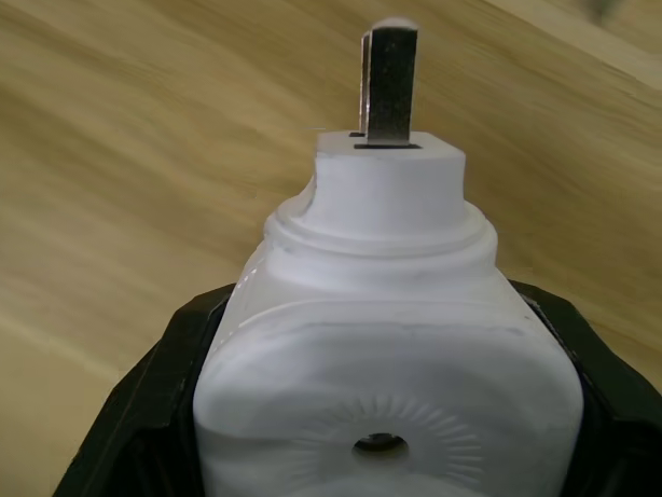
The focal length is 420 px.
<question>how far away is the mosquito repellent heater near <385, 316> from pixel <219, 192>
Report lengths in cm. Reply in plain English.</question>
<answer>Roughly 8.3 centimetres.</answer>
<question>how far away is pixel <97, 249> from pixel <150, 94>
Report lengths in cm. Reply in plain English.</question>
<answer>Roughly 5.0 centimetres.</answer>
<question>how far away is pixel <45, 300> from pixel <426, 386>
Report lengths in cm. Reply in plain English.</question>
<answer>Roughly 12.9 centimetres.</answer>
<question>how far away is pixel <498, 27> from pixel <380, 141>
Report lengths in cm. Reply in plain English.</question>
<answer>Roughly 7.4 centimetres.</answer>
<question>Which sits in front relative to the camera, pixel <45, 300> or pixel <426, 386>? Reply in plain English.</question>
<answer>That's pixel <426, 386>.</answer>
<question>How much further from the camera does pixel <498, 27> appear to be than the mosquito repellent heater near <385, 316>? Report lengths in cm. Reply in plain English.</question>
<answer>My estimate is 5.9 centimetres.</answer>
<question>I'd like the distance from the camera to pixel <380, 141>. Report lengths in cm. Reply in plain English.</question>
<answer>Estimated at 7.1 centimetres.</answer>
